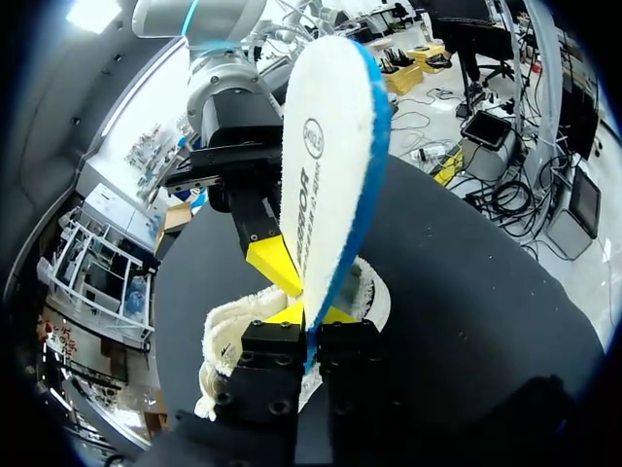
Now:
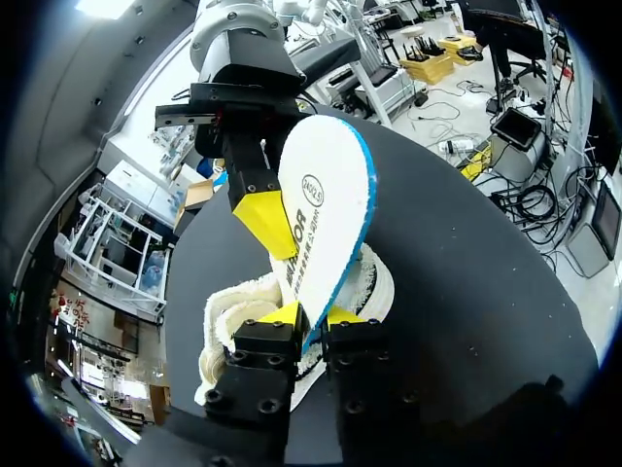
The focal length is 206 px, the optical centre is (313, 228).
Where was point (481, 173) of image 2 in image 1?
[454, 177]
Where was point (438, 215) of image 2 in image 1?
[414, 219]
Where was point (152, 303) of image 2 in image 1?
[137, 329]
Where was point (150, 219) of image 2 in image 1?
[129, 244]
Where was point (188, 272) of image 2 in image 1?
[175, 295]
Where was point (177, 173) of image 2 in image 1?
[154, 196]
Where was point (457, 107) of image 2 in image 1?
[427, 115]
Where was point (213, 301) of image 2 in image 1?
[213, 315]
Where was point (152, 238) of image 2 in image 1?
[132, 263]
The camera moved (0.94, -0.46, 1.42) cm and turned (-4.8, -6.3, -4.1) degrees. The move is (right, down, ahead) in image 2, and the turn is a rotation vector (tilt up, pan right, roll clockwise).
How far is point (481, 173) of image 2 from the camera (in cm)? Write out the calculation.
Same point in image 1: (454, 177)
Lens distortion: too large to triangulate
Depth ≈ 76.5 cm
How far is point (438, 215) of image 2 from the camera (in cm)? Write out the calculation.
Same point in image 1: (414, 219)
Lens distortion: too large to triangulate
Depth ≈ 17.1 cm
